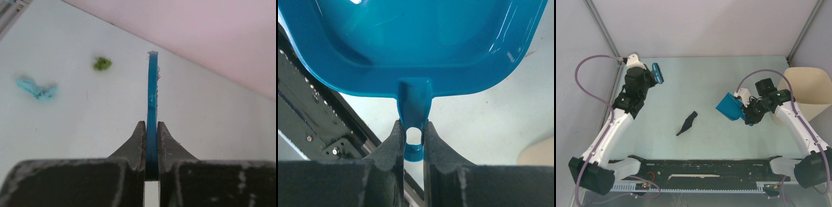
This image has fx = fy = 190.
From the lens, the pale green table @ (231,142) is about 52.1 centimetres away.
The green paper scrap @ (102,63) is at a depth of 48.0 centimetres.
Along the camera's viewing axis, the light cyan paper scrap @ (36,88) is 40.9 centimetres out.
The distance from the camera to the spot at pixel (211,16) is 43.3 centimetres.
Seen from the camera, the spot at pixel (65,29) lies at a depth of 49.1 centimetres.
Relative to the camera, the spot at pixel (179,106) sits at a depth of 51.1 centimetres.
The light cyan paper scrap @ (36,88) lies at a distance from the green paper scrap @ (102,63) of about 15.8 centimetres.
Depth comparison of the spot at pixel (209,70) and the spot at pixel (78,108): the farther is the spot at pixel (209,70).
